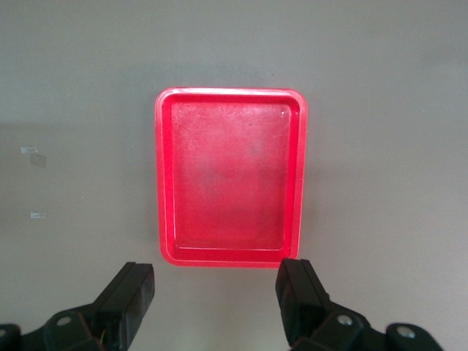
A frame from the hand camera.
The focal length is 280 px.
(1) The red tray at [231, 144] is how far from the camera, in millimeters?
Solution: 526 millimeters
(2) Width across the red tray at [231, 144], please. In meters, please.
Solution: 0.263 meters
